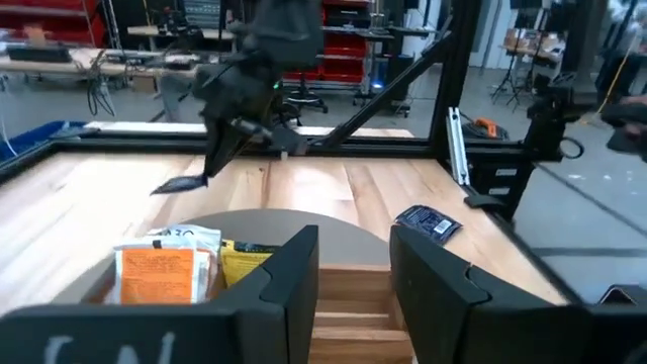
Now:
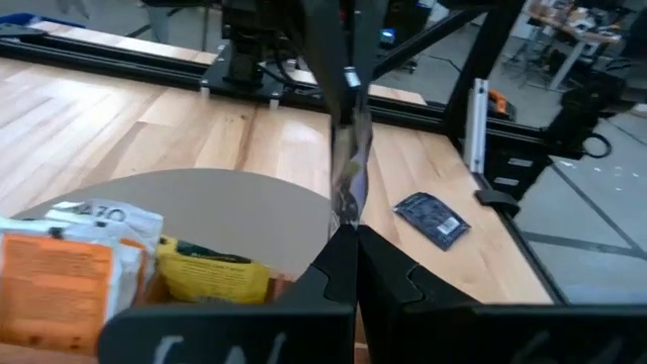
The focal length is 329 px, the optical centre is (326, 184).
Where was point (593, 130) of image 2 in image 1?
[564, 135]
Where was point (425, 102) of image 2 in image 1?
[412, 135]
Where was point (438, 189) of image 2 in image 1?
[432, 201]
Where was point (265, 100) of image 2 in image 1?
[277, 153]
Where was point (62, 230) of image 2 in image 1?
[160, 241]
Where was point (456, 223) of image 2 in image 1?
[449, 224]
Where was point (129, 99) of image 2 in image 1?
[170, 167]
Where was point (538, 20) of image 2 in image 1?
[514, 51]
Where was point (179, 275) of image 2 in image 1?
[235, 270]
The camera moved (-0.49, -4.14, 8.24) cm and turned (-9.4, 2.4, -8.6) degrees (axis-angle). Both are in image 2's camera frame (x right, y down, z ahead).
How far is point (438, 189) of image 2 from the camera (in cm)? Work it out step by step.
Same point in image 1: (432, 201)
Lens distortion: small
With the camera's turn undone = (432, 201) rotated by (9.4, -2.4, 8.6) degrees = (417, 162)
Disparity in y = 162 - 189 = -27 px
Pixels from centre = 162 - 184 = -22 px
Depth = (focal length × move down - pixels from centre × move ahead) / disparity = (329 × (-4.14) - (-22) × 8.24) / (-27) = (-1362.06 - (-181.28)) / (-27) = -1180.78 / (-27) = 43.7 cm
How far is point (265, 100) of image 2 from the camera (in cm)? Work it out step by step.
Same point in image 1: (277, 153)
Lens distortion: small
With the camera's turn undone = (277, 153) rotated by (9.4, -2.4, 8.6) degrees = (271, 89)
Disparity in y = 89 - 100 = -11 px
Pixels from centre = 89 - 184 = -95 px
Depth = (focal length × move down - pixels from centre × move ahead) / disparity = (329 × (-4.14) - (-95) × 8.24) / (-11) = (-1362.06 - (-782.8)) / (-11) = -579.26 / (-11) = 52.7 cm
